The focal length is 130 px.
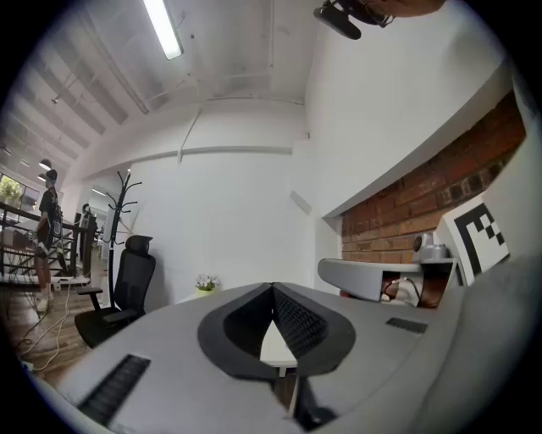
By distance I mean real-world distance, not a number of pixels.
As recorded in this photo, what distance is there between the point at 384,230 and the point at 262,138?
138.5cm

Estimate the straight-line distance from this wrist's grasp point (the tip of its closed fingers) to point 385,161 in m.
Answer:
0.538

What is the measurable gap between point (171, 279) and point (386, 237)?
1.625 meters

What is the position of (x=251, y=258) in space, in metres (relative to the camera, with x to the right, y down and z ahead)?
(-0.171, 0.349, 1.026)

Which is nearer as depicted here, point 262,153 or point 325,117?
point 325,117

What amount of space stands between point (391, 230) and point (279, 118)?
167.7cm

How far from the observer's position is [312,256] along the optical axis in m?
0.920

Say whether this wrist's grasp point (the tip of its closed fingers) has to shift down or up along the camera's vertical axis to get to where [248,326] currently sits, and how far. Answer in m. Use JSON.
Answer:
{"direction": "down", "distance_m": 0.022}

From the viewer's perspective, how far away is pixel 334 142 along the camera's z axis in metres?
0.747

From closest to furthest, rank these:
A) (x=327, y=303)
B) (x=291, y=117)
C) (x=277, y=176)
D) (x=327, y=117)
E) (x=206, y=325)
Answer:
(x=206, y=325), (x=327, y=303), (x=327, y=117), (x=277, y=176), (x=291, y=117)

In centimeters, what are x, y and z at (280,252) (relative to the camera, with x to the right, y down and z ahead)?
(6.8, 29.5, 104.6)

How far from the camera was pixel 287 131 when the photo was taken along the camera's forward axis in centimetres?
132.4

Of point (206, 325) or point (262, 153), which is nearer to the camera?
point (206, 325)

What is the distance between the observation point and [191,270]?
0.977 metres

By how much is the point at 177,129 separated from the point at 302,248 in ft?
7.357

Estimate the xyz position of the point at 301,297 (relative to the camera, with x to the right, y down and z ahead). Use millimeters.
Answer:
(20, 56, 79)

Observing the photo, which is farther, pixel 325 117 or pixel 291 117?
pixel 291 117

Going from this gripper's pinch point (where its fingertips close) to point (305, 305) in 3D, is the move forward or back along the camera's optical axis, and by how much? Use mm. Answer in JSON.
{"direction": "back", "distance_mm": 40}

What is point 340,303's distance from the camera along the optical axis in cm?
6.6

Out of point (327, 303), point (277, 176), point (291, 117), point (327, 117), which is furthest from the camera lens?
point (291, 117)

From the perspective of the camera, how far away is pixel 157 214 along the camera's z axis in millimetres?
1102

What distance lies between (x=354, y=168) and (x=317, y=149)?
0.655 metres

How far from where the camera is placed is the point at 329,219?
0.960 metres

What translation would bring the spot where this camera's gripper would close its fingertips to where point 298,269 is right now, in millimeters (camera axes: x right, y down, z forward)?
(208, 382, 902)

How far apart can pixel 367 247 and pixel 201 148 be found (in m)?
1.771

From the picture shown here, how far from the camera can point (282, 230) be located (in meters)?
1.096

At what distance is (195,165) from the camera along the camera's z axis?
1263 mm
